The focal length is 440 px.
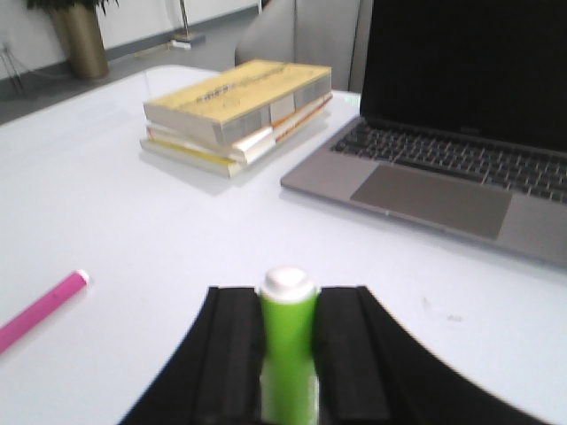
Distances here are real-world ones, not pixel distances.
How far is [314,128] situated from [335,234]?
236 millimetres

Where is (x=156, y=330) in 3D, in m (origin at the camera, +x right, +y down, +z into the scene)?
(-0.092, 0.095, 0.323)

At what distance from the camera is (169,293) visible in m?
0.35

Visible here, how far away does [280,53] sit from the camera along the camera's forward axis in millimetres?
980

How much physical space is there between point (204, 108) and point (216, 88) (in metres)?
0.08

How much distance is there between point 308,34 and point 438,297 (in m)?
0.78

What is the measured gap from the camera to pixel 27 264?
0.39 m

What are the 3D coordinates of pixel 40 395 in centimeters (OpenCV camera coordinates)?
(-15.5, 12.5, 28.4)

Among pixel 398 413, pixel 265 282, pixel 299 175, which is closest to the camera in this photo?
pixel 398 413

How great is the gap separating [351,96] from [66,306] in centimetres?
51.4

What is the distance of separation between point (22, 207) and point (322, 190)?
321mm

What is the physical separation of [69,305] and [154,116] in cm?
27.3

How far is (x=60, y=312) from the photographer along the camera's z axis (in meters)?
0.34

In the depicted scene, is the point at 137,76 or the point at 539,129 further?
the point at 137,76

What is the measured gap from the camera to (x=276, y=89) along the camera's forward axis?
539 millimetres

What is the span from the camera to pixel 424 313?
0.32m

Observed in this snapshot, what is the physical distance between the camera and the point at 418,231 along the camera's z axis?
0.40 m

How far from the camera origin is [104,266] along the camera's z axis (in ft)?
1.27

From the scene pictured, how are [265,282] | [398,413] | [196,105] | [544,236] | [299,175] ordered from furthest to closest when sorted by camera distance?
1. [196,105]
2. [299,175]
3. [544,236]
4. [265,282]
5. [398,413]

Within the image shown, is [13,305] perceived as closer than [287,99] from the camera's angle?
Yes

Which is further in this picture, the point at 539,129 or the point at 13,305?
the point at 539,129

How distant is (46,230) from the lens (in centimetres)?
43.6

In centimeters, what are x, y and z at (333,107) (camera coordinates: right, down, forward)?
(8.0, -14.4, 66.5)
